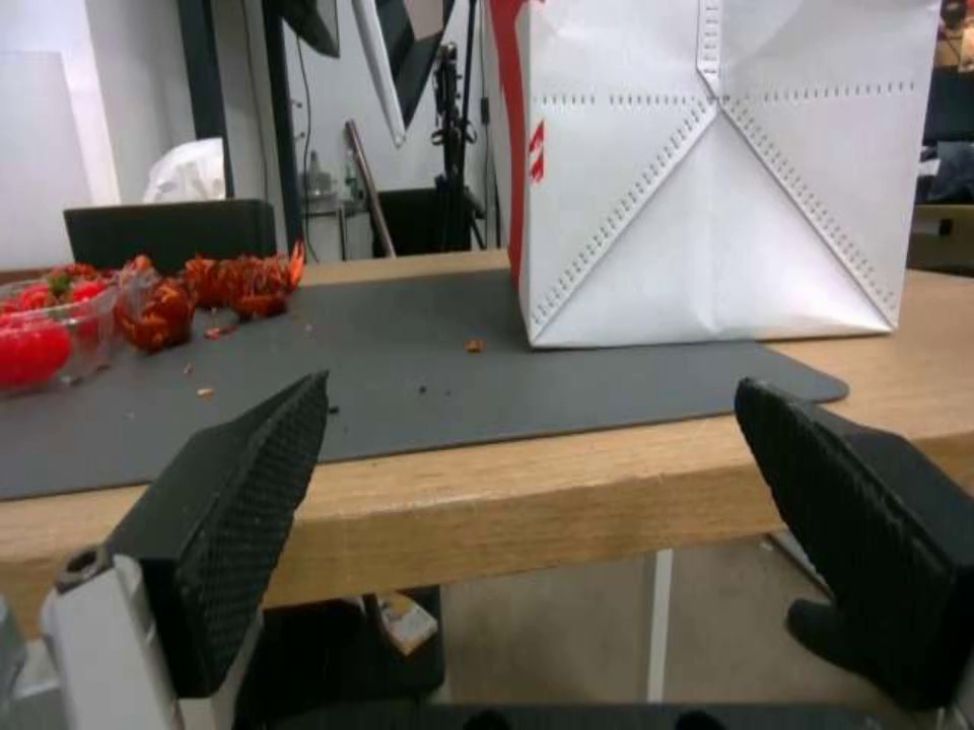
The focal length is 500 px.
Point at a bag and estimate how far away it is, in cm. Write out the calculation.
Location: (710, 172)
Edges: (525, 174), (916, 174)
Size in the image = 916 - 525 = 391 px
Physical size ~ 19.7 cm
Distance = focal length * physical size / size in the image = 500 * 19.7 / 391 = 25.2 cm
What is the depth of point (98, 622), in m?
0.06
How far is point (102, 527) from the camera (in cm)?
14.9
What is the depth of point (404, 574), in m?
0.15
